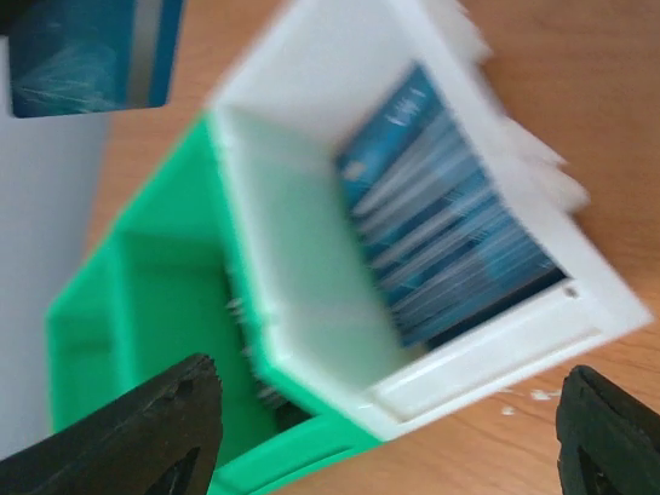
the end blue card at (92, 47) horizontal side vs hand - Left.
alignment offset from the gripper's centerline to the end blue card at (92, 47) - 10 centimetres left, 5 centimetres up.
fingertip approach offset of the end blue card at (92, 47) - 9 centimetres.
